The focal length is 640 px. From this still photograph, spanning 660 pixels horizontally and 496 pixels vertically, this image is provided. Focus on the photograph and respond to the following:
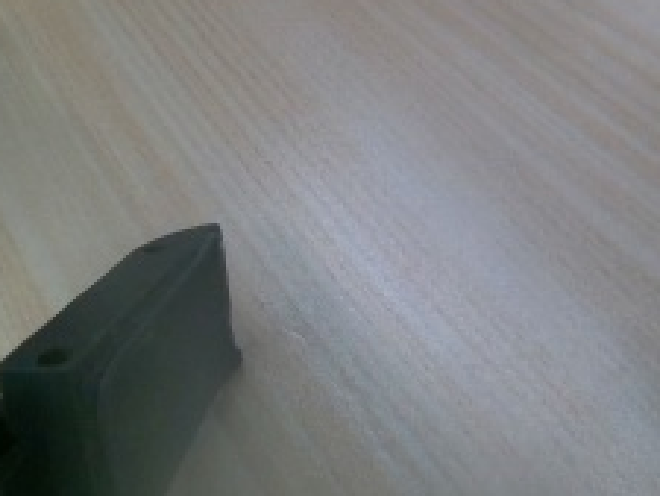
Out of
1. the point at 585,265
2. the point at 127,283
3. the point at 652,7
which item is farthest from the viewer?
the point at 652,7

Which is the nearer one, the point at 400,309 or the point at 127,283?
the point at 127,283

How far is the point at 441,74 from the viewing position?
0.124 meters

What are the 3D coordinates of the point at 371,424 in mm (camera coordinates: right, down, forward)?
(7, 27, 98)

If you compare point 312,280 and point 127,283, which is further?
point 312,280

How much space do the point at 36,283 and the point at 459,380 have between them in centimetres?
7.4

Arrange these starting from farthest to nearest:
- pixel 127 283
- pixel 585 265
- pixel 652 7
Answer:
pixel 652 7 > pixel 585 265 > pixel 127 283

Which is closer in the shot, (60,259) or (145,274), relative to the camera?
(145,274)

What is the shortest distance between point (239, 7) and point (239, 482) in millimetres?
96

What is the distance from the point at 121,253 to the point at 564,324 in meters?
0.076

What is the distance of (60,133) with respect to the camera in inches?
5.19

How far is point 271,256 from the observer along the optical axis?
4.45 inches

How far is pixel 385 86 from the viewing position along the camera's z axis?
125 mm

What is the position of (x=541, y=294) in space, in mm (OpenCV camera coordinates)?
(35, 8, 102)

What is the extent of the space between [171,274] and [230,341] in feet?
0.089

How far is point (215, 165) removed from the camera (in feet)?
0.404

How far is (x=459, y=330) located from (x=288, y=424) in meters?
0.030

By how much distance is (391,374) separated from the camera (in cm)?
10.0

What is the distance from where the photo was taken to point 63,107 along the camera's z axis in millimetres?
135

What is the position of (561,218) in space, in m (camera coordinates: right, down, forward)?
(0.041, -0.005, 0.107)

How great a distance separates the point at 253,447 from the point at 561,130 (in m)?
0.077

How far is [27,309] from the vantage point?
0.381 ft

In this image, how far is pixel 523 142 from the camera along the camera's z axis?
0.377 ft
